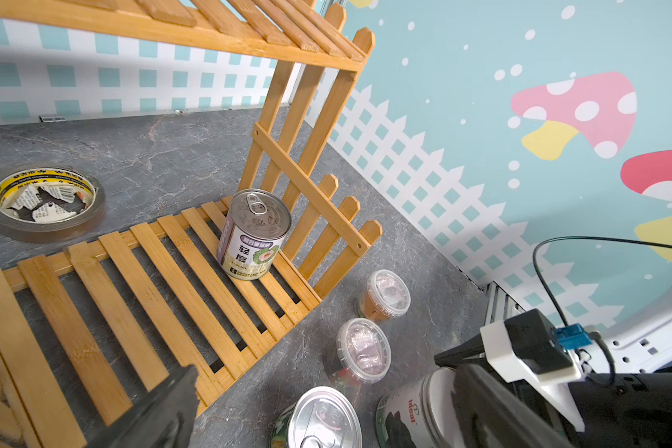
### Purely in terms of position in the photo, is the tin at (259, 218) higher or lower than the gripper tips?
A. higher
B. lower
A

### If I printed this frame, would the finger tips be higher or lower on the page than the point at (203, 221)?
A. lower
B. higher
A

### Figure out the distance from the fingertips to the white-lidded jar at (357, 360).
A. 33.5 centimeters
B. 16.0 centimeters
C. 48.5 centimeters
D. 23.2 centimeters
D

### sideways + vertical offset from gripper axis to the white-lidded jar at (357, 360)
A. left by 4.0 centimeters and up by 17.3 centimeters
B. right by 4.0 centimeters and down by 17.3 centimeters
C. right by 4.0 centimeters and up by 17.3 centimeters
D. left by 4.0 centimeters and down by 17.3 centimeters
B

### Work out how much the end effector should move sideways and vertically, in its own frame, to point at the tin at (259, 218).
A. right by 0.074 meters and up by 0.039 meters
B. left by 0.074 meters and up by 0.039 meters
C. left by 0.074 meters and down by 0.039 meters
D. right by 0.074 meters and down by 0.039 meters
C

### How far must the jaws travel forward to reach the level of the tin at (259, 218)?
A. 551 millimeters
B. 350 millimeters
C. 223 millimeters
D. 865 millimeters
C

